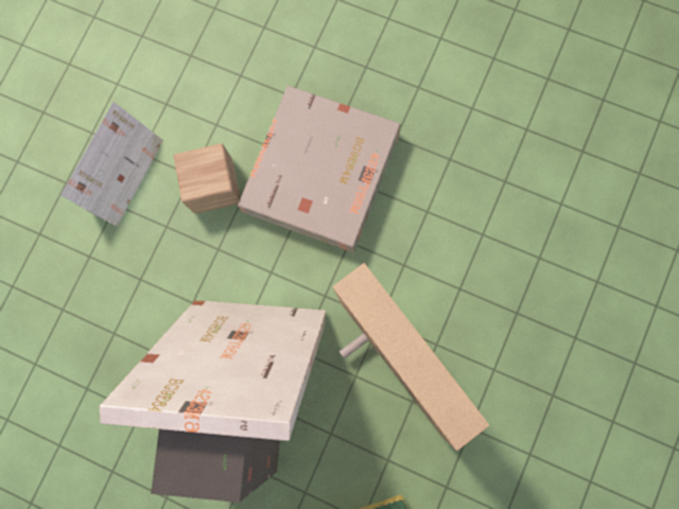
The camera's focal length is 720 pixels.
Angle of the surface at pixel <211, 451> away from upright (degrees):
90
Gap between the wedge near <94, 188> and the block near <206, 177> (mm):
32
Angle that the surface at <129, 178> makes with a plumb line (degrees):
21
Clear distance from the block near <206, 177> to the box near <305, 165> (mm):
5
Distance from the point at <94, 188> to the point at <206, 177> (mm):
96
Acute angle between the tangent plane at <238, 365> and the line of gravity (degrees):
25
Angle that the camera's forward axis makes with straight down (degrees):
11
